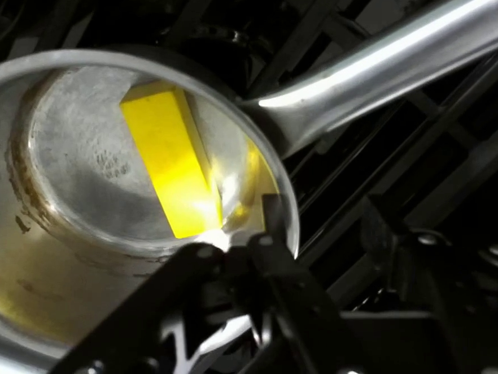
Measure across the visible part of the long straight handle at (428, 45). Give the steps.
Physical size ~ 2.2 cm
Edge pixels: (414, 16), (443, 74)
Size in pixels = sqrt((443 - 414)**2 + (74 - 16)**2) = 65 px
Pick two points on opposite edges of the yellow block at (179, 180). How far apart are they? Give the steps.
Physical size ~ 8.3 cm
Edge pixels: (148, 84), (197, 234)
Size in pixels = sqrt((197 - 148)**2 + (234 - 84)**2) = 158 px
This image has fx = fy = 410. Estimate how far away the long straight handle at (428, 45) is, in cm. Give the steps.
Distance from the camera = focal length * physical size / size in pixels = 410 * 2.2 / 65 = 13.9 cm
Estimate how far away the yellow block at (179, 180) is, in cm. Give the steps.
Distance from the camera = focal length * physical size / size in pixels = 410 * 8.3 / 158 = 21.5 cm
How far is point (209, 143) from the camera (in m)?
0.225
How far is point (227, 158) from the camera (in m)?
0.229
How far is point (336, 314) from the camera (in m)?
0.088
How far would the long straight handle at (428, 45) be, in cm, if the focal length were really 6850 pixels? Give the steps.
Distance from the camera = focal length * physical size / size in pixels = 6850 * 2.2 / 65 = 231.8 cm
